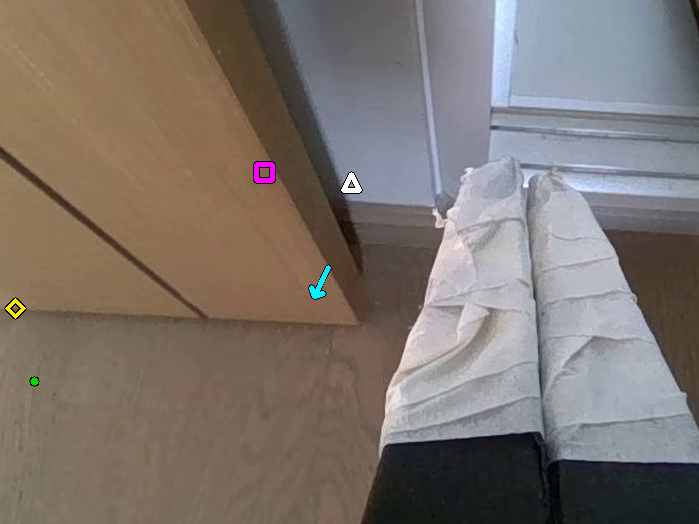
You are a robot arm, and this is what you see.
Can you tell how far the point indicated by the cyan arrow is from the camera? 65.8 cm.
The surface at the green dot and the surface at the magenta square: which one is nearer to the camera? The surface at the magenta square.
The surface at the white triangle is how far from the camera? 69.1 cm.
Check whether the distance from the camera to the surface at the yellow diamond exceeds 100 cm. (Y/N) N.
